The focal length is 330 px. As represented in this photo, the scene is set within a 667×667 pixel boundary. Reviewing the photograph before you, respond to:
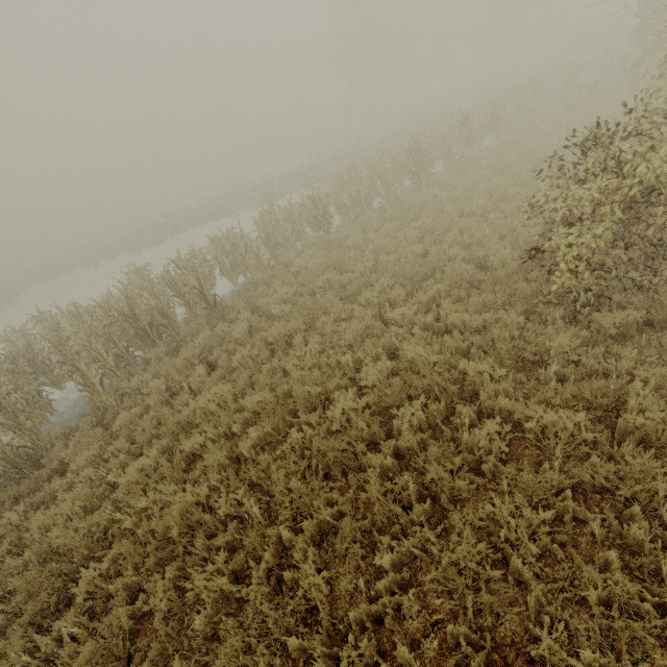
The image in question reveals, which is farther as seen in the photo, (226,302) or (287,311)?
(226,302)

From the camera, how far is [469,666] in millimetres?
2750

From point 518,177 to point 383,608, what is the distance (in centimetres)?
1092

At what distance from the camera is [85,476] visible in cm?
570

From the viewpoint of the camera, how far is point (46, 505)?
612 cm

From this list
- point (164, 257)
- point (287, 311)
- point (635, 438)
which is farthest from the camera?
point (164, 257)

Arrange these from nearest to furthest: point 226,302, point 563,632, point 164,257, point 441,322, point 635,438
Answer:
point 563,632
point 635,438
point 441,322
point 226,302
point 164,257

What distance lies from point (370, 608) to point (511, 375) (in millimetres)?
3224

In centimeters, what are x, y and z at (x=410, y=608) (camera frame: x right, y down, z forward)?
(72, 260, 315)

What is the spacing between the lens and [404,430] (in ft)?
14.7

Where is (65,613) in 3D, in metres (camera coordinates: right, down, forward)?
(-3.21, 3.35, 3.99)

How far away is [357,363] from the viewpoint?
625cm

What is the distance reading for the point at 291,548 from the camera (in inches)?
157

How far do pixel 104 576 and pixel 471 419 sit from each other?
539 cm

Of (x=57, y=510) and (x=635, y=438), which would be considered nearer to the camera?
(x=635, y=438)

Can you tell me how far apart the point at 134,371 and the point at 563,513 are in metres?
9.60

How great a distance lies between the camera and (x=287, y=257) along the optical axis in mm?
11656

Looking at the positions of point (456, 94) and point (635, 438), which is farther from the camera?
point (456, 94)

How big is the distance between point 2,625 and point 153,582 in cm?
205
